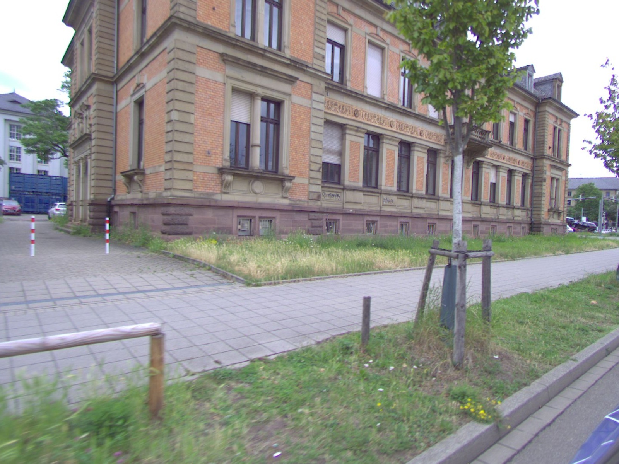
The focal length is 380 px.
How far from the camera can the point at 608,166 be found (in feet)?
29.8

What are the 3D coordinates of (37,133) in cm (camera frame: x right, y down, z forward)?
(-2584, -899, 3637)

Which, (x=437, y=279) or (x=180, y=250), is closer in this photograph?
(x=437, y=279)

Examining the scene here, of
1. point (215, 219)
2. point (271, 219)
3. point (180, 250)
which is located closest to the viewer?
point (180, 250)

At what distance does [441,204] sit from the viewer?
22.2 metres

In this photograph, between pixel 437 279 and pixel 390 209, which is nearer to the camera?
pixel 437 279

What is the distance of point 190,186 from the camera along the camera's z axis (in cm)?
1179

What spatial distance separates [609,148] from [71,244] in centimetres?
1491

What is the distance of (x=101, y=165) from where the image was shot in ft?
53.8

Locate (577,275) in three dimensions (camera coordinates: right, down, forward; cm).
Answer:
(751, 117, 1077)

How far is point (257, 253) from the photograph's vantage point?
32.3 ft

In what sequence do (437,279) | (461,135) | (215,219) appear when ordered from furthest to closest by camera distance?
1. (215,219)
2. (437,279)
3. (461,135)

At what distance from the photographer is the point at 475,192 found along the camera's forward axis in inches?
983

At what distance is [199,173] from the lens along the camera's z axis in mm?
12034

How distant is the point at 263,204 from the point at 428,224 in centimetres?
1174

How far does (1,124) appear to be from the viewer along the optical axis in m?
61.3

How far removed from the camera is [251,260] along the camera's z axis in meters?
8.67

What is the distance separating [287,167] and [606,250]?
61.5 feet

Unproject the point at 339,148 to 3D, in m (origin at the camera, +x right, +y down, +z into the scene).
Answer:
(1.35, -3.62, 17.25)

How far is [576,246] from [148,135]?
72.4 ft

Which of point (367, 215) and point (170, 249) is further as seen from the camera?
point (367, 215)

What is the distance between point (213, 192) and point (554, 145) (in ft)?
99.8

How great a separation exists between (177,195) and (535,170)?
96.8 feet
